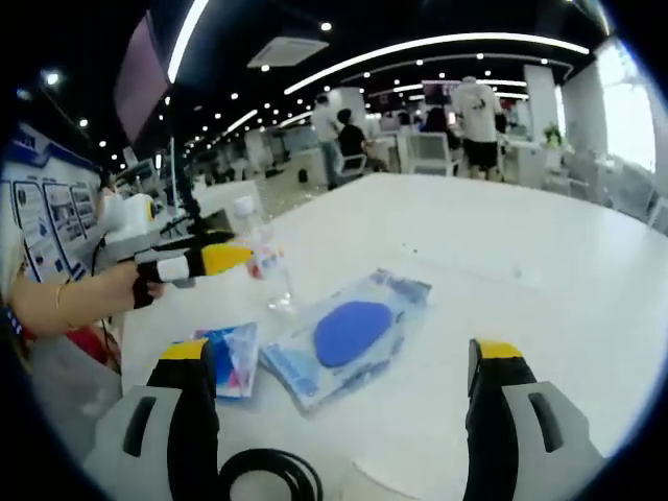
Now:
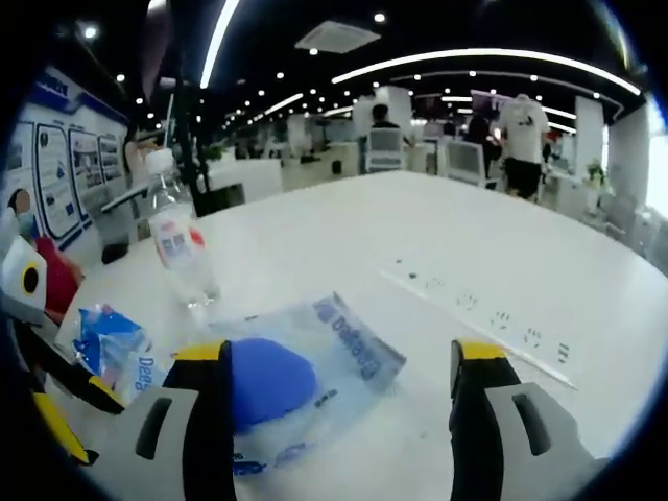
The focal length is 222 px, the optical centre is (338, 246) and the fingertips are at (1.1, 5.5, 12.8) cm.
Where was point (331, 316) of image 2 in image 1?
[383, 279]
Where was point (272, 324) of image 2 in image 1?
[350, 293]
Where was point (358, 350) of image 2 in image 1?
[405, 290]
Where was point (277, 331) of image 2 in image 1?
[355, 296]
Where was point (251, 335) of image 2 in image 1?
[341, 303]
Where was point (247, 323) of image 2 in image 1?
[334, 298]
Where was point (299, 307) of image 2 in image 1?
[360, 281]
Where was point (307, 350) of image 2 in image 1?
[378, 299]
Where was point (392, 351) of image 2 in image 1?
[423, 284]
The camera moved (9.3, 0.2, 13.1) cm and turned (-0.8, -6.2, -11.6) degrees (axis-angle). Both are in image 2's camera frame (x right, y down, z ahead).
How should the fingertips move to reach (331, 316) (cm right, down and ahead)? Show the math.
Match in image 1: (383, 279)
Lens distortion: small
Corrected for the turn = (383, 279) rotated by (0.8, 6.2, 11.6) degrees = (401, 288)
Disparity in x = 401 - 331 = 70 px
Pixels from centre = 401 - 338 = 63 px
Depth = (focal length · move right - pixels from centre · move ahead) / disparity = (222 · 9.3 - 63 · 13.1) / 70 = (2064.6 - 825.3) / 70 = 1239.3 / 70 = 17.7 cm
Right of the camera ≈ -0.6 cm
Down from the camera ≈ 5.8 cm
From the fingertips = (right, down, depth) - fingertips = (-0.6, 5.8, 17.7) - (1.1, 5.5, 12.8) = (-1.7, 0.3, 4.9) cm
Between the fingers? no
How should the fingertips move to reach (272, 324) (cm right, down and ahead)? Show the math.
Match in image 1: (350, 293)
Lens distortion: small
Corrected for the turn = (350, 293) rotated by (0.8, 6.2, 11.6) degrees = (365, 294)
Disparity in x = 365 - 272 = 93 px
Pixels from centre = 365 - 338 = 27 px
Depth = (focal length · move right - pixels from centre · move ahead) / disparity = (222 · 9.3 - 27 · 13.1) / 93 = (2064.6 - 353.7) / 93 = 1710.9 / 93 = 18.4 cm
Right of the camera ≈ -5.9 cm
Down from the camera ≈ 7.0 cm
From the fingertips = (right, down, depth) - fingertips = (-5.9, 7.0, 18.4) - (1.1, 5.5, 12.8) = (-7.0, 1.5, 5.6) cm
Between the fingers? no
